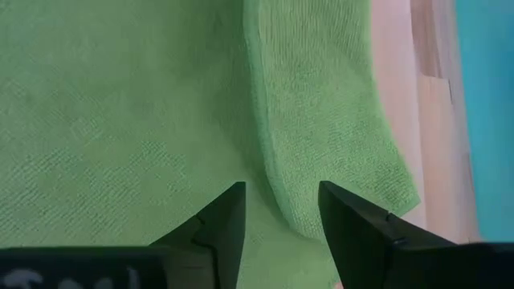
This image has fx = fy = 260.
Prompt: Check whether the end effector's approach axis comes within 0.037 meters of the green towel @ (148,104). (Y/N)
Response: N

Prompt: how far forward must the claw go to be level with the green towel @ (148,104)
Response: About 4.4 centimeters.

